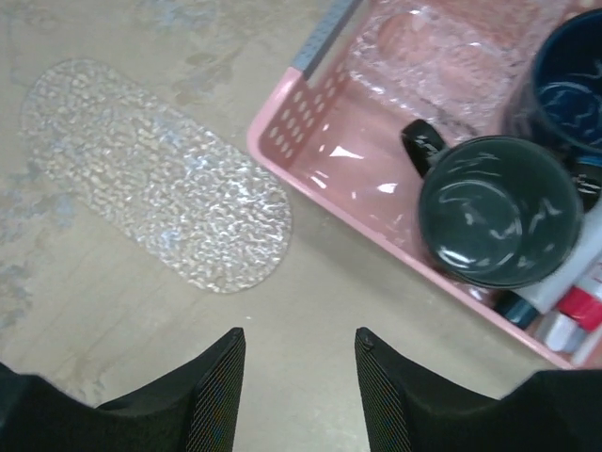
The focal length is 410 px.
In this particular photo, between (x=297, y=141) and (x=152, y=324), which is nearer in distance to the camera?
(x=297, y=141)

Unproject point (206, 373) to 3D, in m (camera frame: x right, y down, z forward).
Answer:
(-0.021, 0.033, 0.092)

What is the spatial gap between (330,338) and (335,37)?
22.4 centimetres

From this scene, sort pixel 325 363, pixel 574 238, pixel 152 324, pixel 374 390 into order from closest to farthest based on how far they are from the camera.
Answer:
pixel 374 390 → pixel 574 238 → pixel 325 363 → pixel 152 324

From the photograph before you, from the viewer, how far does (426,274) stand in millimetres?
242

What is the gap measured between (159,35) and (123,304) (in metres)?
0.249

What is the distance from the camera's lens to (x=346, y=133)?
0.342 metres

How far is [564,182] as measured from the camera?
0.228 m

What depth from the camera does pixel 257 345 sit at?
0.338m

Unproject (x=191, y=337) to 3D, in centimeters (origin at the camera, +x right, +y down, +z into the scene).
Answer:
(-9.3, 9.5, 34.7)

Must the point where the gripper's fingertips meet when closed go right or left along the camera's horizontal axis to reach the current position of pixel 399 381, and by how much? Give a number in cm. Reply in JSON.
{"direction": "right", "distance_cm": 2.1}

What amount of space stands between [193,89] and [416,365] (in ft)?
1.111

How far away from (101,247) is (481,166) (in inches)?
12.58

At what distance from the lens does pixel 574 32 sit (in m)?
0.246

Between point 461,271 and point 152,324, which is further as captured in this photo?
point 152,324

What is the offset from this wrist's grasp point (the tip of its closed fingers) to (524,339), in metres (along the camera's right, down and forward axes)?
(0.132, 0.029, 0.090)

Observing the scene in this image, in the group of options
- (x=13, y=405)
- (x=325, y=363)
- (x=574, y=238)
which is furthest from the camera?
(x=325, y=363)

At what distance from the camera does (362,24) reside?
0.285m

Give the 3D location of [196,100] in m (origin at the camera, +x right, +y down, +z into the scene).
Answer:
(-0.094, -0.113, 0.369)

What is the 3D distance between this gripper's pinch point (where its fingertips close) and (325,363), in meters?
0.197

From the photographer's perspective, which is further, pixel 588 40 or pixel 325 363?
pixel 325 363

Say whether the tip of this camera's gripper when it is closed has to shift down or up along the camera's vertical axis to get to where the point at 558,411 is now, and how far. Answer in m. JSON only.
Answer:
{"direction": "up", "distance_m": 0.021}

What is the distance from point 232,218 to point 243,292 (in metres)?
0.063

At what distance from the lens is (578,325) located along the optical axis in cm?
27.6

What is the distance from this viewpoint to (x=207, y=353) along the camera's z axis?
0.109 m

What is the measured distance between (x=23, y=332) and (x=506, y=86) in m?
0.469

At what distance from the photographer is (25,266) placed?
1.243 feet
